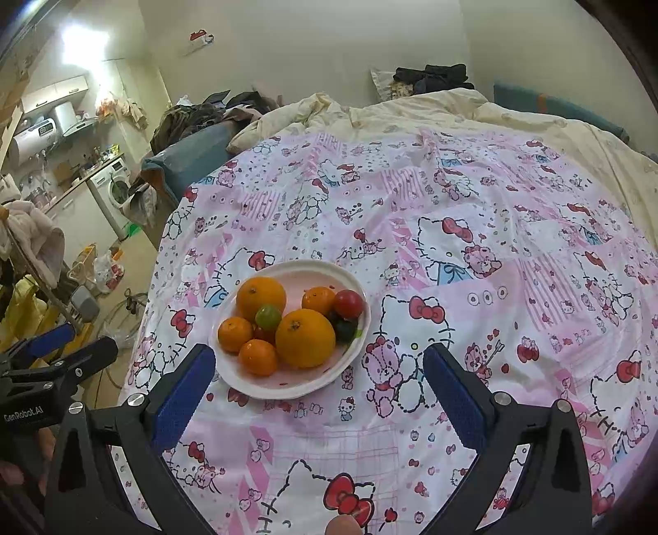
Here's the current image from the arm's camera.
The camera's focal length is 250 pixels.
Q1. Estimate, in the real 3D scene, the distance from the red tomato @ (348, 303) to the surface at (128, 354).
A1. roughly 1.267 m

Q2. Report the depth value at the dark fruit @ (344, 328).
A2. roughly 0.265 m

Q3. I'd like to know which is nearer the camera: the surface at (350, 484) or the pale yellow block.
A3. no pale yellow block in this image

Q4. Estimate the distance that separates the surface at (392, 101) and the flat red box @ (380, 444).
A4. can't see any flat red box

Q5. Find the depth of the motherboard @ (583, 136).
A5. not visible

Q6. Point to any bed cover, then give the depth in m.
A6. (473, 198), 0.375 m

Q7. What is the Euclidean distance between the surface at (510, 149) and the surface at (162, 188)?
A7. roughly 0.917 m

